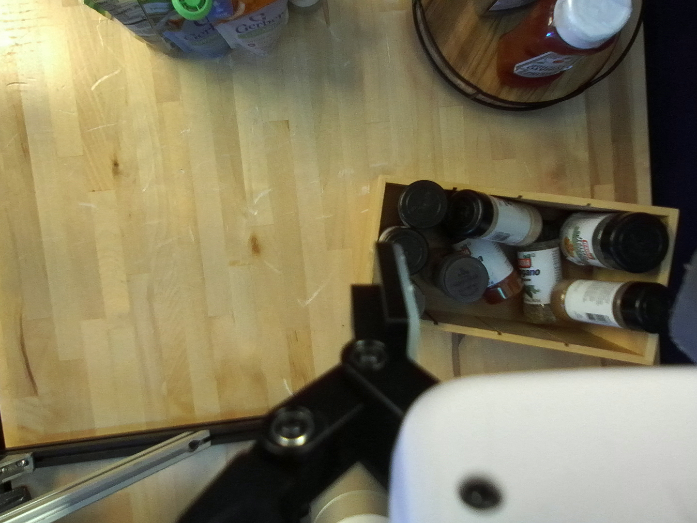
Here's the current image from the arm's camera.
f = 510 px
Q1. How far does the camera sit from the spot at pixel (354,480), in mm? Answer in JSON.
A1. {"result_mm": 574}

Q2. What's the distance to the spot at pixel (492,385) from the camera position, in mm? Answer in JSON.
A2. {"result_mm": 93}

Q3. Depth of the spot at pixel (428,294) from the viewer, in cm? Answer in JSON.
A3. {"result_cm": 54.5}

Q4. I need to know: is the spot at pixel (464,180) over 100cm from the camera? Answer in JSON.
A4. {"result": false}

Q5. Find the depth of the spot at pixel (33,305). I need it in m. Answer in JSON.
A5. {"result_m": 0.559}

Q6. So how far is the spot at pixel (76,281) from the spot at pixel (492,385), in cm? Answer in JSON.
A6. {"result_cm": 57.1}

